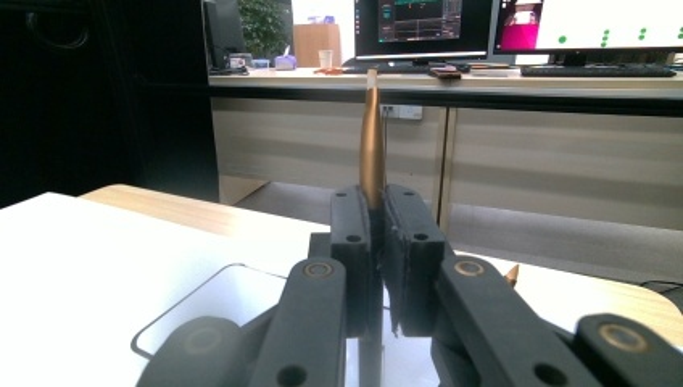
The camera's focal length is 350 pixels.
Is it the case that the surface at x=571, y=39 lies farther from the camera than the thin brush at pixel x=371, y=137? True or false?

true

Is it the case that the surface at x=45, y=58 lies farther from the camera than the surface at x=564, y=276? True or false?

true

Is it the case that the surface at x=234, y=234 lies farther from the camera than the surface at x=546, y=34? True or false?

false

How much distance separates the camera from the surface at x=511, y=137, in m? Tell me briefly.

I'd say 1.28 m.

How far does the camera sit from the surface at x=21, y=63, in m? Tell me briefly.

Its depth is about 1.18 m.

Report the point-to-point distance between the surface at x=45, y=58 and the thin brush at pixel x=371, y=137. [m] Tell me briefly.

Straight line: 1.61 m.

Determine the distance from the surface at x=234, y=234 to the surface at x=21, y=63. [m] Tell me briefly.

Somewhere around 1.29 m.

